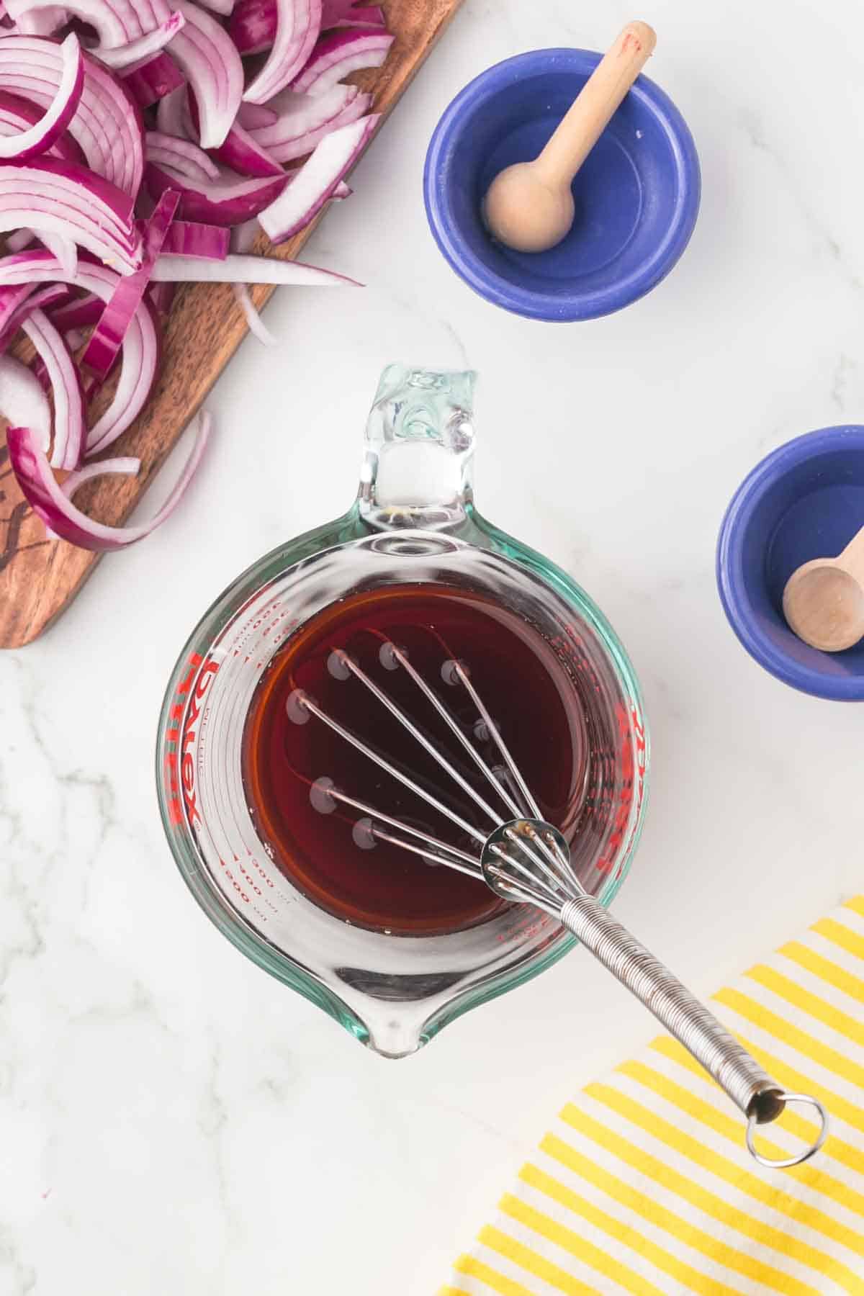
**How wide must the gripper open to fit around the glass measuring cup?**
Approx. 12.0 cm.

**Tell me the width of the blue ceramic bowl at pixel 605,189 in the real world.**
Approx. 7.1 cm.

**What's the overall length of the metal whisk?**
Approx. 15.6 cm.

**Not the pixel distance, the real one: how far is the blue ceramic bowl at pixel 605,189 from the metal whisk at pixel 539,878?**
Approx. 19.8 cm.

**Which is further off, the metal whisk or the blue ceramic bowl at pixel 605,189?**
The blue ceramic bowl.

